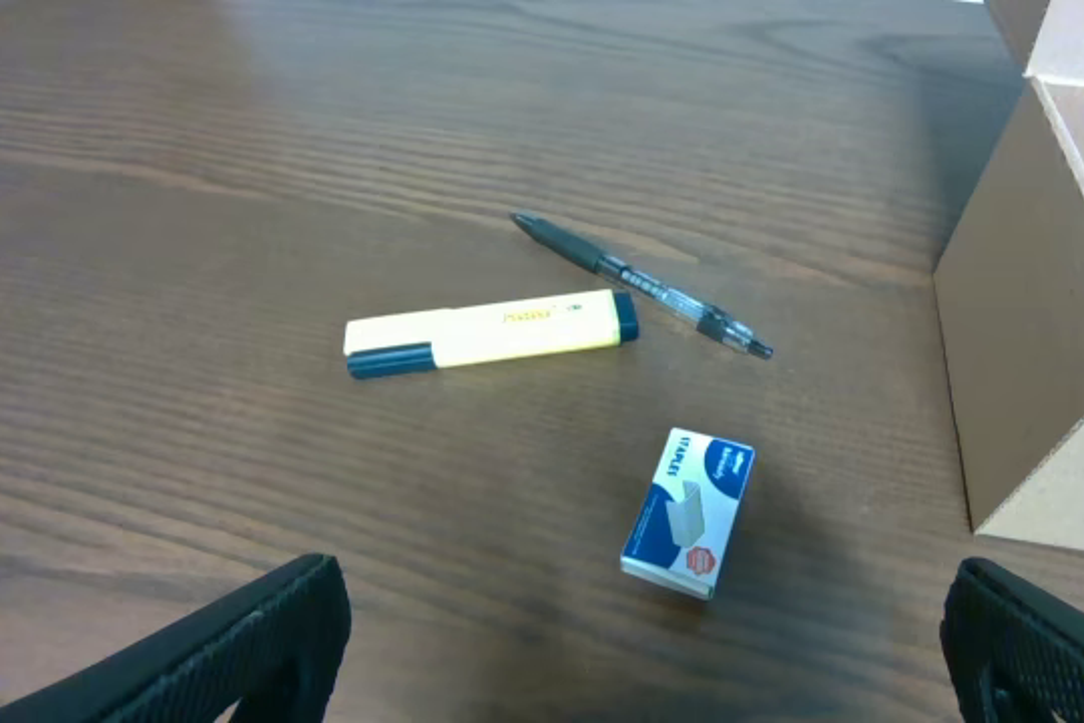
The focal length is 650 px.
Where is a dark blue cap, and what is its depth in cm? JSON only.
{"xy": [398, 360], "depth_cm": 25.6}
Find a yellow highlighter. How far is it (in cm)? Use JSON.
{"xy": [442, 338], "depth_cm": 25.9}
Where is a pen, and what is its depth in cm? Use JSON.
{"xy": [713, 322], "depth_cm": 27.9}
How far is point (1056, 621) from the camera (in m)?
0.07
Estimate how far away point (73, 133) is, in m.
0.36
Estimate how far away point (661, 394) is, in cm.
26.2
